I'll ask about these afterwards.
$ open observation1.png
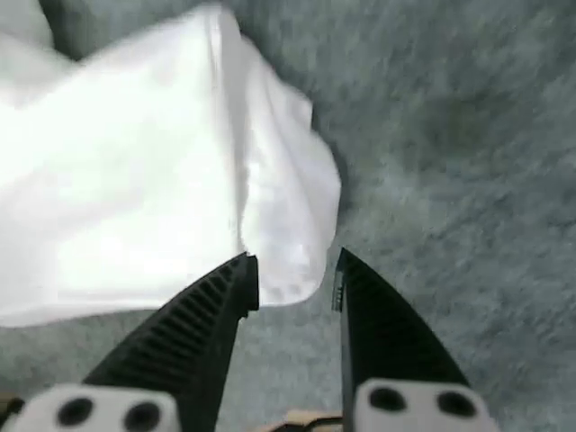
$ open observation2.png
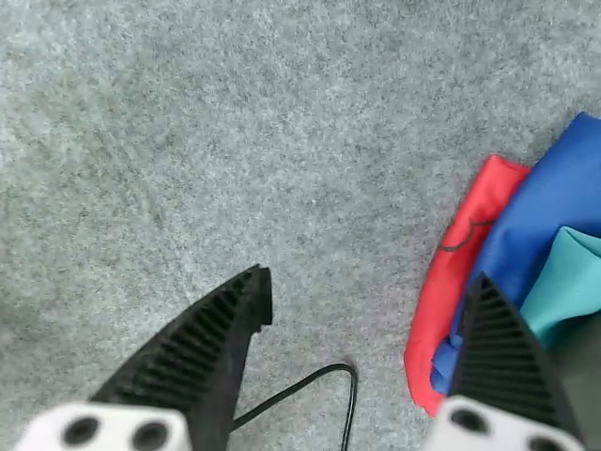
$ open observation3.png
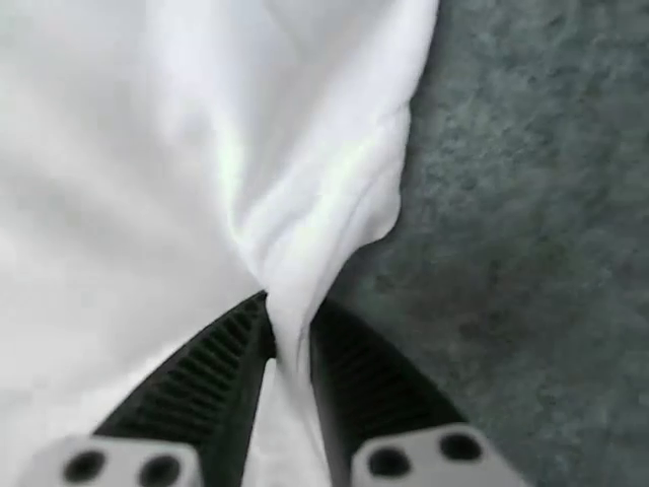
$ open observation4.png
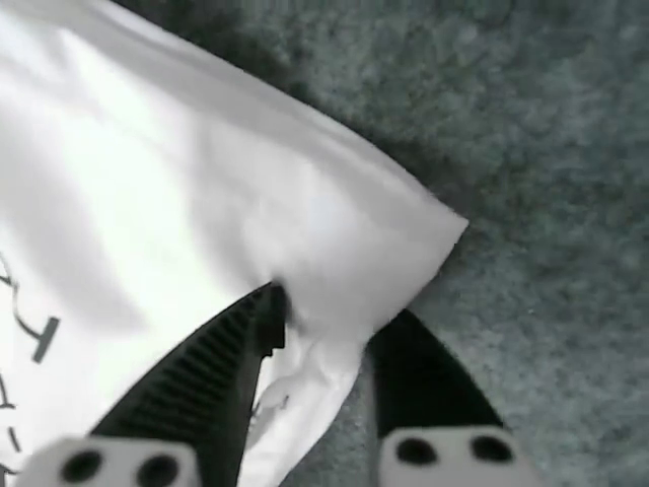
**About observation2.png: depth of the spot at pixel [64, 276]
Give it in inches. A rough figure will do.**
9 in

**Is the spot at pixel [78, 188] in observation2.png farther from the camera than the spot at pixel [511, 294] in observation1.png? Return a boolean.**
true

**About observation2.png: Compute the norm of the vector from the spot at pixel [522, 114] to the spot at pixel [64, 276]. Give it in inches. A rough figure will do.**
10 in

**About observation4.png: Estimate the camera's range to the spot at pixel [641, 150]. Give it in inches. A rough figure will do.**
4 in

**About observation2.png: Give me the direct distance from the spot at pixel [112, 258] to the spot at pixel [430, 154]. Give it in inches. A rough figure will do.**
7 in

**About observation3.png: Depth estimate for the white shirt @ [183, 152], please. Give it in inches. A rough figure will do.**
5 in

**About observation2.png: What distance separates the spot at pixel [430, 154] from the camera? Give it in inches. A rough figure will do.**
9 in

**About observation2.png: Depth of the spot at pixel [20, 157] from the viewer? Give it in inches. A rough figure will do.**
9 in

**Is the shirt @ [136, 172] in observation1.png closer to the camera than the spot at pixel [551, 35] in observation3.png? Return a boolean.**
false

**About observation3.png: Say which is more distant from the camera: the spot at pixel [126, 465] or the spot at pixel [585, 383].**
the spot at pixel [585, 383]

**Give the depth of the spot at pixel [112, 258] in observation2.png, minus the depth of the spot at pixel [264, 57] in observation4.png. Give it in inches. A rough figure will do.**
5 in

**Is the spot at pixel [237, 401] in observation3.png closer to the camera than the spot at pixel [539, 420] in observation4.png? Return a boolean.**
true

